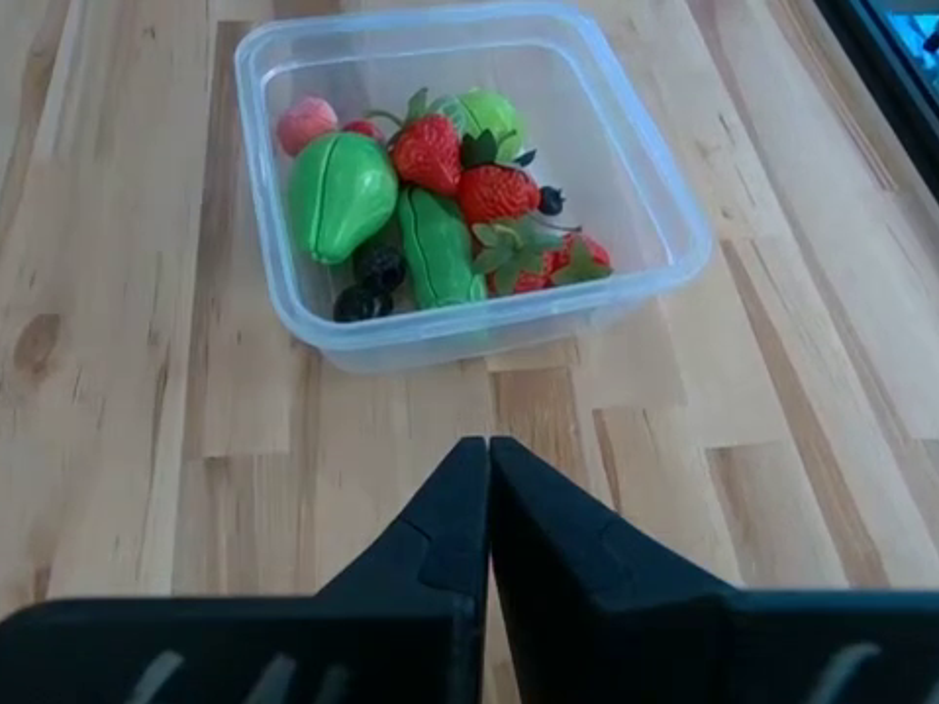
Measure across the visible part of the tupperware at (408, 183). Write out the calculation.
Physical size ≈ 17.3 cm
Endpoints: (256, 208), (663, 143)
Size in the image = √((663 - 256)² + (208 - 143)²) = 412 px
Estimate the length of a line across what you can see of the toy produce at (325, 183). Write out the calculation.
Physical size ≈ 4.9 cm
Endpoints: (298, 156), (374, 232)
Size in the image = √((374 - 298)² + (232 - 156)²) = 107 px
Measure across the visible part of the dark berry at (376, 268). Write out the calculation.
Physical size ≈ 2.4 cm
Endpoints: (353, 268), (404, 268)
Size in the image = 404 - 353 = 51 px
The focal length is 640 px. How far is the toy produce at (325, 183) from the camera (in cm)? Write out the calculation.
Depth = focal length × physical size / size in the image = 640 × 4.9 / 107 = 29.3 cm
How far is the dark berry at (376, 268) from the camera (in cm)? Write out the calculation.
Depth = focal length × physical size / size in the image = 640 × 2.4 / 51 = 30.1 cm
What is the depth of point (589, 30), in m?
0.310
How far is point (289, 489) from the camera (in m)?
0.259
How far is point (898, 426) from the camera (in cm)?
29.6
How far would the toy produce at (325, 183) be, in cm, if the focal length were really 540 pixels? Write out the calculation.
Depth = focal length × physical size / size in the image = 540 × 4.9 / 107 = 24.7 cm
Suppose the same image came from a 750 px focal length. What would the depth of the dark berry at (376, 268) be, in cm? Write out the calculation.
Depth = focal length × physical size / size in the image = 750 × 2.4 / 51 = 35.3 cm
